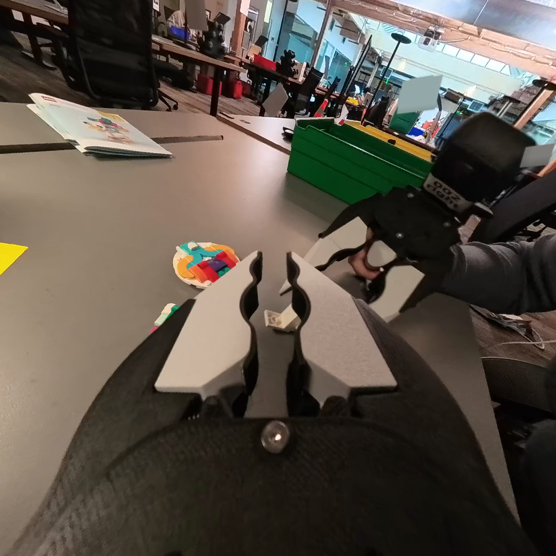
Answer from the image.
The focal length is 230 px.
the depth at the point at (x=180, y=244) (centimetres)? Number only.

25.0

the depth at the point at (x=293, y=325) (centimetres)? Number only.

20.9

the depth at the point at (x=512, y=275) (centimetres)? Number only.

30.1

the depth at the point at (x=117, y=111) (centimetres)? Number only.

48.5

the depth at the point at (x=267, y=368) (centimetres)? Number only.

17.9

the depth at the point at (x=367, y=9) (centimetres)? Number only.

488.3

